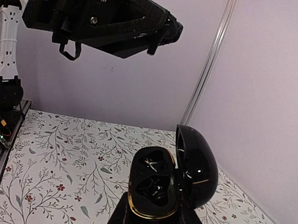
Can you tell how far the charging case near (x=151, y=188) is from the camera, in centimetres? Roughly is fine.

Approximately 8 centimetres

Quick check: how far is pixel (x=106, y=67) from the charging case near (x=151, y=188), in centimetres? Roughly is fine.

Approximately 65 centimetres

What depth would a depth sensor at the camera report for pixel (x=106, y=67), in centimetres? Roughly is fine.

Approximately 68 centimetres

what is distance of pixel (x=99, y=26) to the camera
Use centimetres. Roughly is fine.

Approximately 13 centimetres

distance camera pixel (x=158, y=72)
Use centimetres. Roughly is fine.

Approximately 77 centimetres

